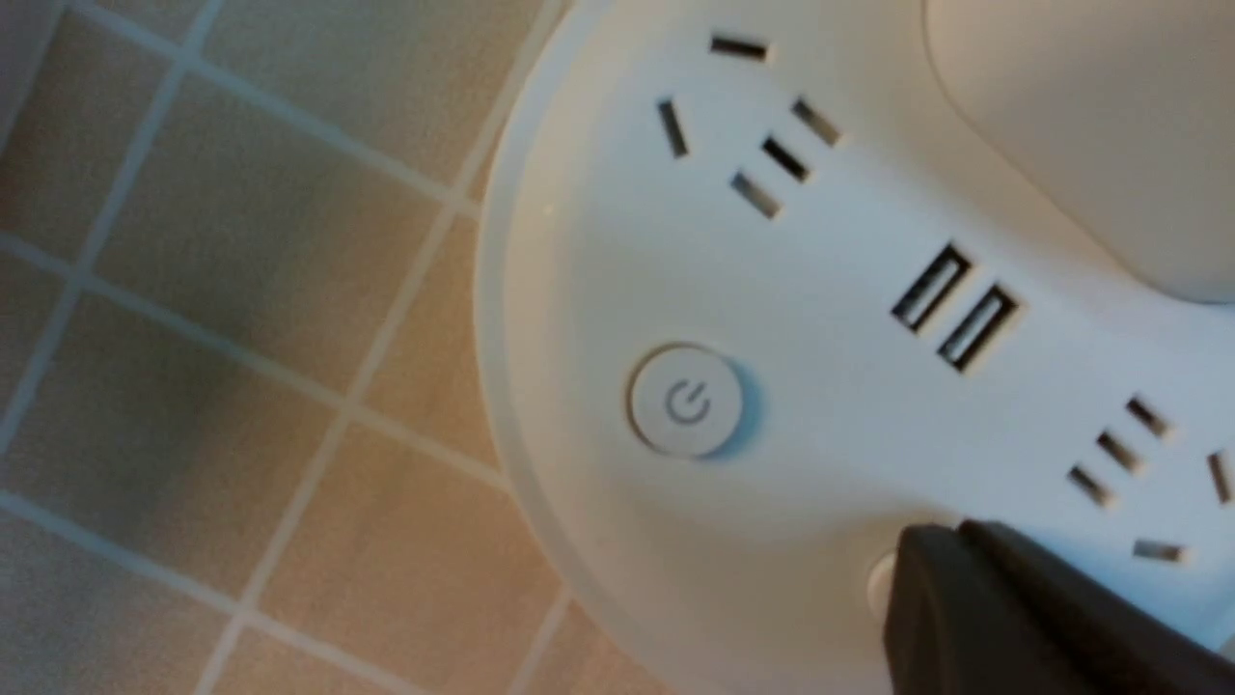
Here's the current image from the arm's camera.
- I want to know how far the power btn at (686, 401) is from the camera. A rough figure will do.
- The power btn at (686, 401) sits about 11 cm away.
